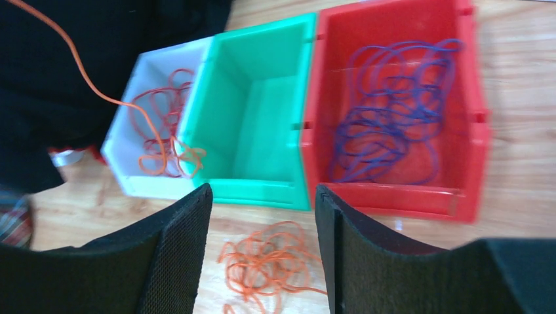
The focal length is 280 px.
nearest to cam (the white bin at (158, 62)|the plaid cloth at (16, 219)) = The white bin.
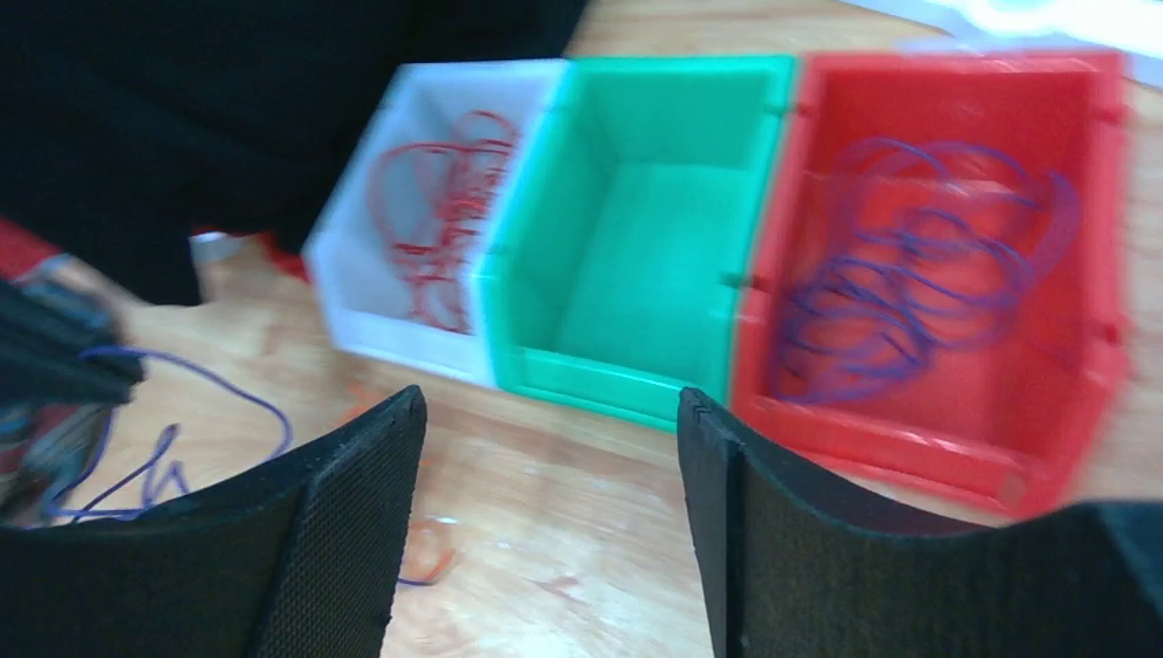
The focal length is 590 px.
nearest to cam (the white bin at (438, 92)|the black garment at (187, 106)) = The black garment.
